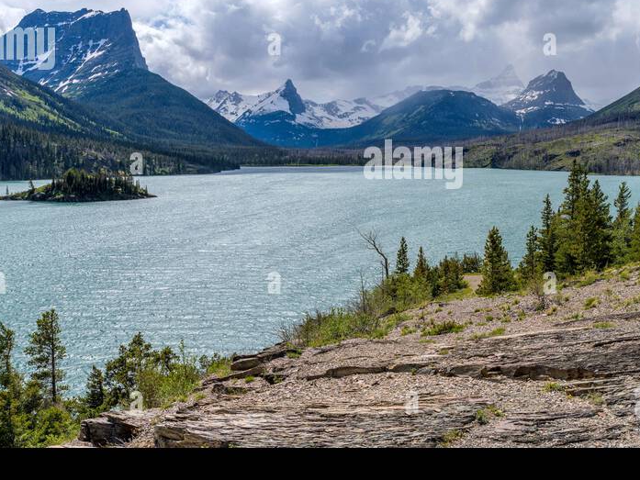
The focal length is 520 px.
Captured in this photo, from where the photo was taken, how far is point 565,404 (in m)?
14.2

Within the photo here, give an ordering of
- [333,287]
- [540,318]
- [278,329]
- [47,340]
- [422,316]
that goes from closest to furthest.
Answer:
[540,318] → [422,316] → [47,340] → [278,329] → [333,287]

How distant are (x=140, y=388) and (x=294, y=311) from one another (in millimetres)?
25814

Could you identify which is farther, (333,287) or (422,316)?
(333,287)

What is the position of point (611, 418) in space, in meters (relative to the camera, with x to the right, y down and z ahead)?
(7.52, 4.64, 12.60)

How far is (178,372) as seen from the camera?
116 feet

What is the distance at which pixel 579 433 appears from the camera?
39.9 ft

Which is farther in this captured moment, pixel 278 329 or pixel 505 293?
pixel 278 329

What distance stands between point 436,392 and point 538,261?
49.7 m

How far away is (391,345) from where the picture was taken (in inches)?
1032

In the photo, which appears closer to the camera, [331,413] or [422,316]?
[331,413]

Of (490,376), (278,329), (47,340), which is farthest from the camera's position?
(278,329)

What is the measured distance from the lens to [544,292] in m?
39.2

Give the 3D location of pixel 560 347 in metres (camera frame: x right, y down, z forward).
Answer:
(9.17, 4.12, 18.80)

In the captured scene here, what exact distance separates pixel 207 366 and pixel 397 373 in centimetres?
2179

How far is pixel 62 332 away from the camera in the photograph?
2359 inches

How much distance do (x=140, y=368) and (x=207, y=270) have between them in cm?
4277

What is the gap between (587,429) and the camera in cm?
1232

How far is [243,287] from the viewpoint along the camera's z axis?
73508 millimetres

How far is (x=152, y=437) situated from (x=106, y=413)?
9.61 feet

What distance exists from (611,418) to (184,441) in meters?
11.3

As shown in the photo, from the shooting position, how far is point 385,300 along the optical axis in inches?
2101

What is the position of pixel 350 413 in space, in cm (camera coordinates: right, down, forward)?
(98, 497, 1542)
